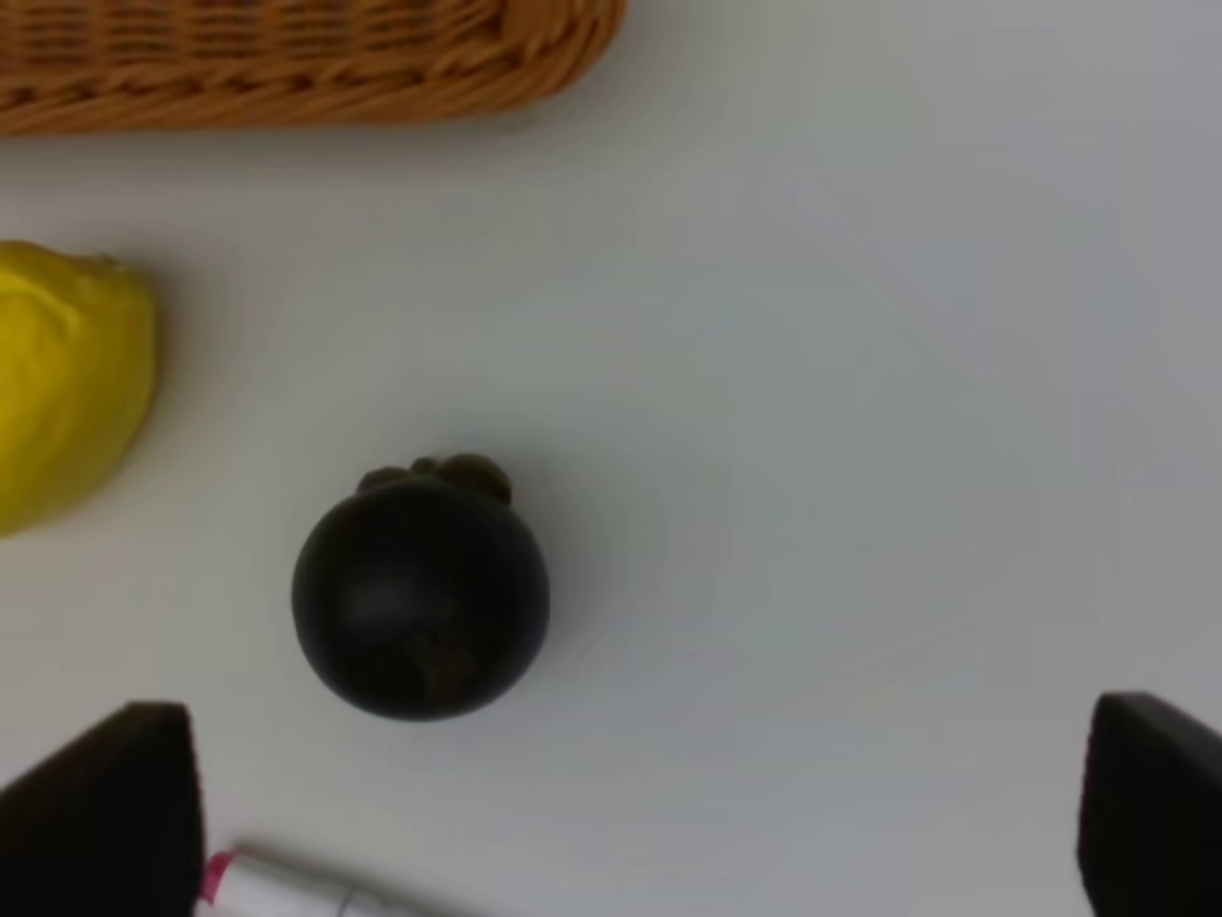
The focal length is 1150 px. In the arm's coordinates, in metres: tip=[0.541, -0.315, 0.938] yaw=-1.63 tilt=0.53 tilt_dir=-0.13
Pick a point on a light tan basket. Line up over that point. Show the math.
Light tan basket: at (90, 77)
Going straight down, the gripper lands at: (596, 673)
Offset right in the image ≈ -0.122 m
Offset up in the image ≈ 0.144 m
Image right, in the arm's axes = (cos(yaw), sin(yaw)) = (cos(-1.63), sin(-1.63)) = (-0.059, -0.998)
Image up, in the arm's axes = (-sin(yaw), cos(yaw)) = (0.998, -0.059)
Move = offset right · image right + offset up · image up = -0.122 · (-0.059, -0.998) + 0.144 · (0.998, -0.059) = (0.151, 0.113) m
Target = tip + move = (0.541, -0.315) + (0.151, 0.113) = (0.692, -0.202) m
Length of the move = √(0.151² + 0.113²) = 0.189 m
Already lined up (within 0.02 m)? 0.189 ≥ 0.02, so no
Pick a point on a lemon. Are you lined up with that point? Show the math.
Lemon: at (79, 316)
Going straight down, the gripper lands at: (596, 673)
Offset right in the image ≈ -0.131 m
Offset up in the image ≈ 0.091 m
Image right, in the arm's axes = (cos(yaw), sin(yaw)) = (cos(-1.63), sin(-1.63)) = (-0.059, -0.998)
Image up, in the arm's axes = (-sin(yaw), cos(yaw)) = (0.998, -0.059)
Move = offset right · image right + offset up · image up = -0.131 · (-0.059, -0.998) + 0.091 · (0.998, -0.059) = (0.099, 0.125) m
Target = tip + move = (0.541, -0.315) + (0.099, 0.125) = (0.640, -0.190) m
Length of the move = √(0.099² + 0.125²) = 0.159 m
Lined up (within 0.02 m)? 0.159 ≥ 0.02, so no
